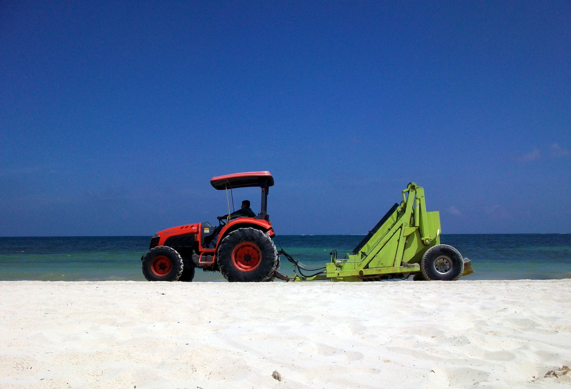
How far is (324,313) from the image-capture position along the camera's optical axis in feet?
12.6

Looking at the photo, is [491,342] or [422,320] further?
[422,320]

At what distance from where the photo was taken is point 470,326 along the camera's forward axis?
3254 millimetres

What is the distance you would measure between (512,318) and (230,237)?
4885 millimetres

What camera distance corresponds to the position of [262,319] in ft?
11.9

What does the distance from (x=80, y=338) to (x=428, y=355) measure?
8.55 feet

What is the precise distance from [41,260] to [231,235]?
15042 millimetres

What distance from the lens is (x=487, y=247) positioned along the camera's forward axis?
2711 cm

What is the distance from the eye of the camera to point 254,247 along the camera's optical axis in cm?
721

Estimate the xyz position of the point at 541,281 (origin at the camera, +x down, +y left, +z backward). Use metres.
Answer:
(1.66, -4.87, -7.13)

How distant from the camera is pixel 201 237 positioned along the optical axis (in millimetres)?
7840

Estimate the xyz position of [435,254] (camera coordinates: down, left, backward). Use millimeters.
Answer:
(1138, -2834, -7090)

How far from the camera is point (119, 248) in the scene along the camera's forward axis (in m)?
29.9

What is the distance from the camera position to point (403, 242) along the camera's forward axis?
23.6ft

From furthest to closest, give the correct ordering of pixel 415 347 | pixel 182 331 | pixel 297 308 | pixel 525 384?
pixel 297 308 → pixel 182 331 → pixel 415 347 → pixel 525 384

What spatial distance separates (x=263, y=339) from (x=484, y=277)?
9.91 meters

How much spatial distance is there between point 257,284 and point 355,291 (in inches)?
70.9

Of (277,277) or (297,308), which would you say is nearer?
(297,308)

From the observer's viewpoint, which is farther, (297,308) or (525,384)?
(297,308)

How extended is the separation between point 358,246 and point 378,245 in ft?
1.79

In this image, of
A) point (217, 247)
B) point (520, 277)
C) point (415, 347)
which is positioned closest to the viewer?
point (415, 347)

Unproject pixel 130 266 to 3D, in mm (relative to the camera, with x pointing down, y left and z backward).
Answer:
(2888, 6170, -14938)

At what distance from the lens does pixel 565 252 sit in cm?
2162
